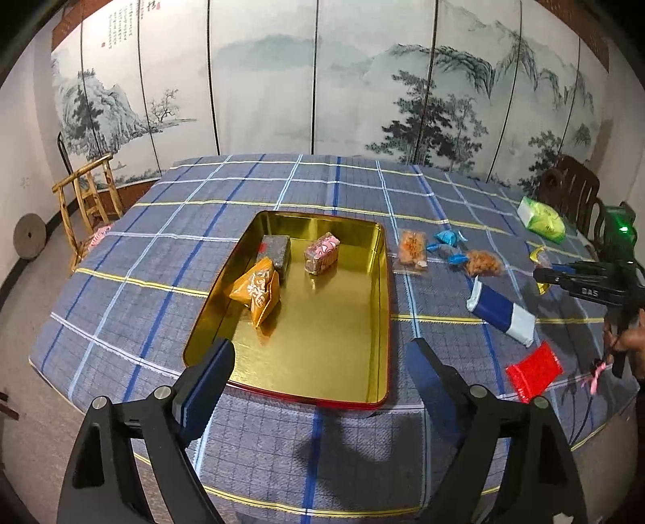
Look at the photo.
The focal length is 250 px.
### To help a person at the camera spot the orange packet located at x=257, y=289, should I tell them it's right or left of the blue-white pack?
left

### Between the claim that the grey block located at x=276, y=251 is further left than the blue-white pack and the claim that the blue-white pack is further left than the grey block located at x=276, y=251, which is correct, the first claim or the second claim?
the first claim

